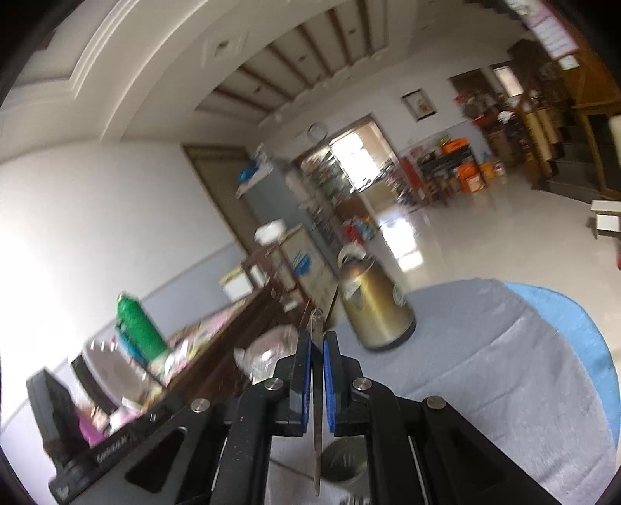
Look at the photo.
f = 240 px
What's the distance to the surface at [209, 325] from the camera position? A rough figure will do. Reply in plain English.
Somewhere near 0.9m.
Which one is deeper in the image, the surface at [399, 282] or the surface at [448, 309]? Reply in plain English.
My answer is the surface at [399, 282].
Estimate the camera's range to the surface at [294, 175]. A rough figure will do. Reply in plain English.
3.2m or so.
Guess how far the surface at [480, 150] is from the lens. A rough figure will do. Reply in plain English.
Looks like 3.2m.
